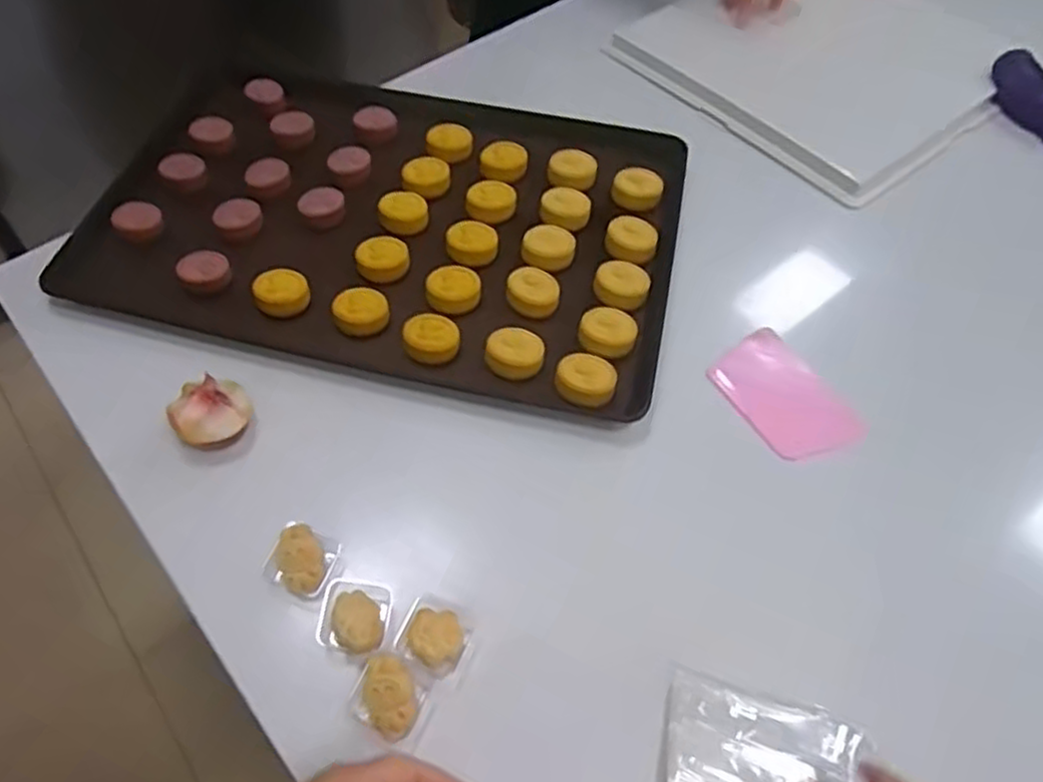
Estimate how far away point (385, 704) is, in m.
0.49
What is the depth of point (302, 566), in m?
0.55
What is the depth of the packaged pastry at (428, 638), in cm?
52.5
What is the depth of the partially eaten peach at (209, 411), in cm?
61.5
